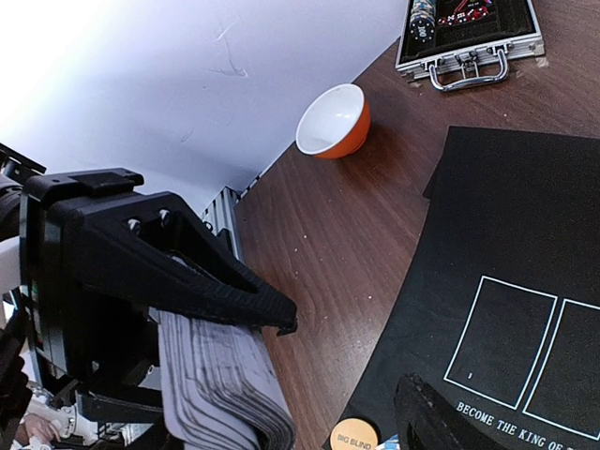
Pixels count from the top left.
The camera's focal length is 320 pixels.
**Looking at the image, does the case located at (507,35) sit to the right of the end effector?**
yep

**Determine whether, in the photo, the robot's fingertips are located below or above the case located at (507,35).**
below

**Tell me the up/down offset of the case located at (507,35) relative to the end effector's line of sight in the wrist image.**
up by 17.9 centimetres

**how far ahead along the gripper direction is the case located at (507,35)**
approximately 27.3 centimetres

